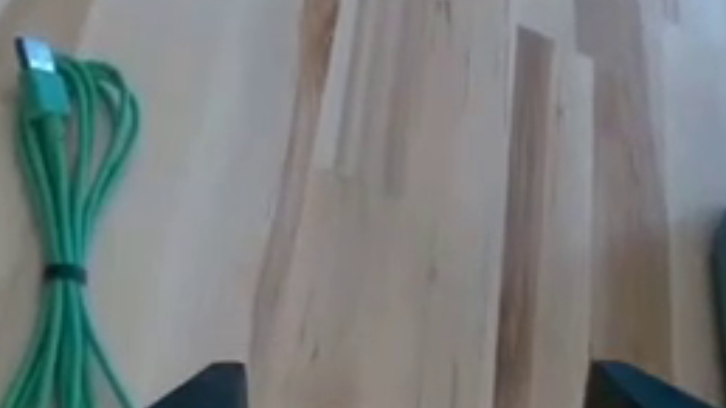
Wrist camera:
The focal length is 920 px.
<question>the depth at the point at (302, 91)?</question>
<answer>35.8 centimetres</answer>
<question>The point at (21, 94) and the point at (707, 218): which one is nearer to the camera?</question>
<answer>the point at (21, 94)</answer>
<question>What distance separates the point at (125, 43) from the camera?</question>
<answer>33.1 centimetres</answer>
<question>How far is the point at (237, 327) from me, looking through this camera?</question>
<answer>30.5 centimetres</answer>
